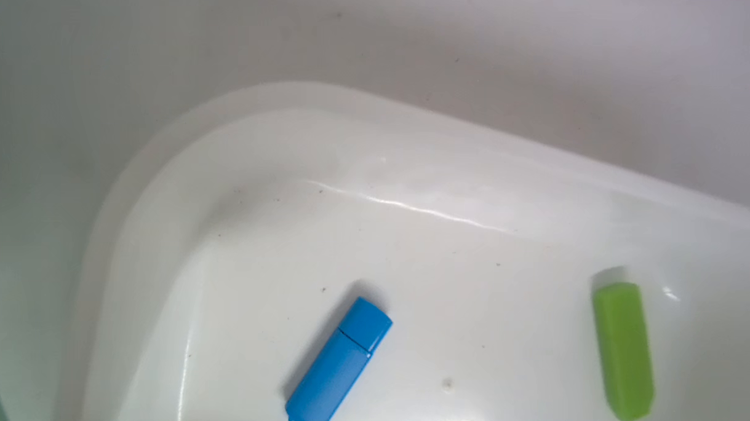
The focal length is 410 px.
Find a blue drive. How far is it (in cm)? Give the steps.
Location: (341, 360)
Opposite edges: (317, 356), (355, 381)
Apparent size = sqrt((355 - 317)^2 + (381 - 356)^2) = 45 px
Real size: about 1.7 cm
Depth = focal length * real size / apparent size = 410 * 1.7 / 45 = 15.5 cm
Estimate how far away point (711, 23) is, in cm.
17.6
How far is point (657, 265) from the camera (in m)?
0.185
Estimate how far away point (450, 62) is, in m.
0.159
